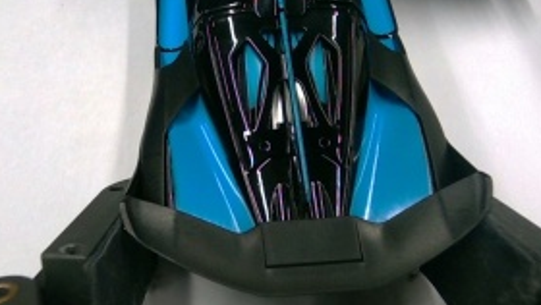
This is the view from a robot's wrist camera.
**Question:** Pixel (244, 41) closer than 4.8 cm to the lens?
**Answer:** no

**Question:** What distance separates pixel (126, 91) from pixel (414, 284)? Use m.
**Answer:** 0.096

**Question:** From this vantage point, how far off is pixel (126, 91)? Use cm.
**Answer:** 12.6

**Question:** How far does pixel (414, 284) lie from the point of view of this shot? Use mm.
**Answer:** 103

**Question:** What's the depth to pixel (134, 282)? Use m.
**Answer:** 0.077

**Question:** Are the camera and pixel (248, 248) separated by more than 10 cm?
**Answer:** no

